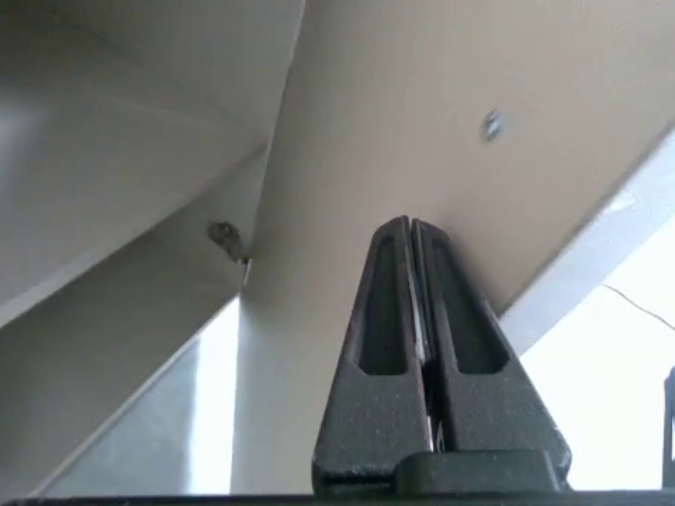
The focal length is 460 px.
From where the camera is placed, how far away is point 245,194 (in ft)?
1.585

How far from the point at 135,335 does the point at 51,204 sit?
0.724 ft

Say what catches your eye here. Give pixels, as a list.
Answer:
- pale panel (563, 127)

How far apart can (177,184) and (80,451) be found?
0.258 metres

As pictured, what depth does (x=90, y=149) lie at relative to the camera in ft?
1.199

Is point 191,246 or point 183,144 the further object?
point 191,246

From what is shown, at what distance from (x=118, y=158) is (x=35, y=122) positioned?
0.068 m

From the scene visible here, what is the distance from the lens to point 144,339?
0.502 meters

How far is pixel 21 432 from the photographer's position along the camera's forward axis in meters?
0.416

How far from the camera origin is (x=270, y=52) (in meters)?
0.390

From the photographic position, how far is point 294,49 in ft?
1.226

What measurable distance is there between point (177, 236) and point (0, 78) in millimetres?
235

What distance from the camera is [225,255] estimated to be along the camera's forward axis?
0.547m

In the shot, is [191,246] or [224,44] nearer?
[224,44]

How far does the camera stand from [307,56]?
1.107ft

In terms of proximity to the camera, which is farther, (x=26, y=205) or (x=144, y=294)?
(x=144, y=294)

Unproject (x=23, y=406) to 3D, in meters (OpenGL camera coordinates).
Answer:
(-0.280, -0.138, -0.429)

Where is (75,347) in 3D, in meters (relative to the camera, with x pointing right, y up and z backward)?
(-0.261, -0.095, -0.477)
